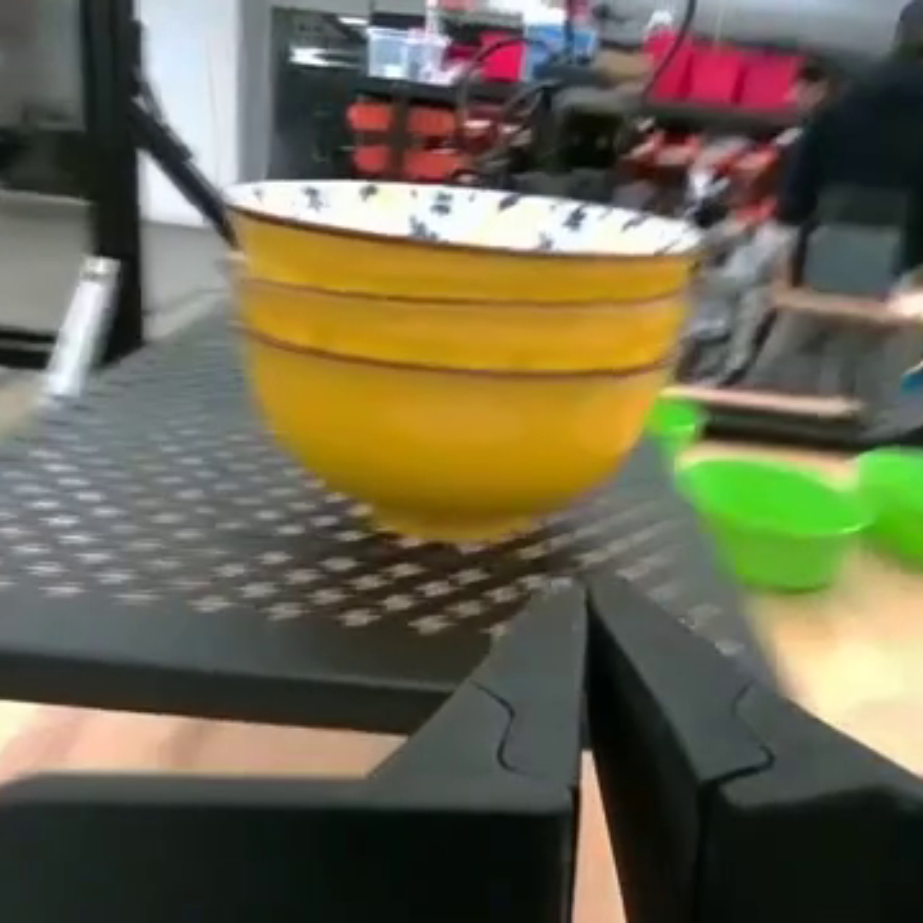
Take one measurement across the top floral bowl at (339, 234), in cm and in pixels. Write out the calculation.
Actual span ≈ 10.0 cm
Edge pixels: (237, 229), (692, 259)
Span in the image = √((692 - 237)² + (259 - 229)²) = 456 px
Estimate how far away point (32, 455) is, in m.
0.249
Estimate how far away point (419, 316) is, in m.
0.167
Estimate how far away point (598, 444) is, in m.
0.198
